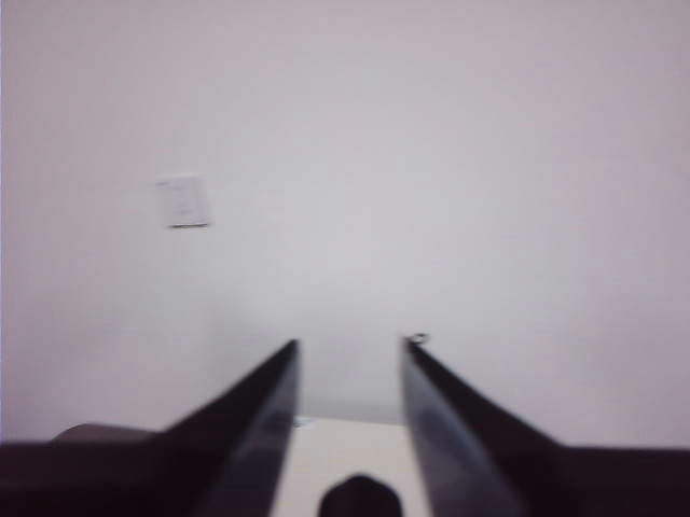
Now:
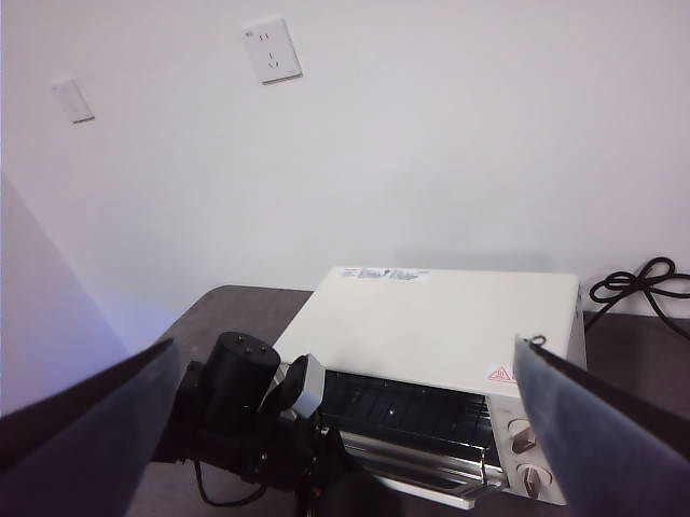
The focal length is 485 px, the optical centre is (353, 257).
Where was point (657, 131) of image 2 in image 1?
[500, 306]
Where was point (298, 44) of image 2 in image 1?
[209, 199]
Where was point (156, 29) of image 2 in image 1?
[70, 165]
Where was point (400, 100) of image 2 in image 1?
[297, 257]
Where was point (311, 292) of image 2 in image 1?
hidden
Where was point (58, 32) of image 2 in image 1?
out of view
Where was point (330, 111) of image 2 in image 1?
[231, 258]
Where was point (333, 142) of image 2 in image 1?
[231, 286]
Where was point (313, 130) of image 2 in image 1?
[212, 273]
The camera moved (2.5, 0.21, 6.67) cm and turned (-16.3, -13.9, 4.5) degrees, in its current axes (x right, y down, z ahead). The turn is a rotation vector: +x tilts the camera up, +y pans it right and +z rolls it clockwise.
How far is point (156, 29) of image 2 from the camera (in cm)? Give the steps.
Same point in image 1: (70, 165)
Lens distortion: small
Corrected for the turn = (70, 165) rotated by (16.3, 13.9, -4.5) degrees = (183, 47)
Parallax in x = 183 - 156 = 27 px
Pixels from centre = 183 - 353 = -170 px
Depth = (focal length * move right - pixels from centre * move ahead) / parallax = (485 * 2.5 - (-170) * 6.67) / 27 = (1212.5 - (-1133.9)) / 27 = 2346.4 / 27 = 86.9 cm
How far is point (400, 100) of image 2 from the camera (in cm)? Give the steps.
Same point in image 1: (297, 257)
Lens distortion: small
Corrected for the turn = (297, 257) rotated by (16.3, 13.9, -4.5) degrees = (411, 114)
Parallax in y = 114 - 100 = 14 px
Pixels from centre = 114 - 257 = -143 px
Depth = (focal length * move down - pixels from centre * move ahead) / parallax = (485 * 0.21 - (-143) * 6.67) / 14 = (101.85 - (-953.81)) / 14 = 1055.66 / 14 = 75.4 cm
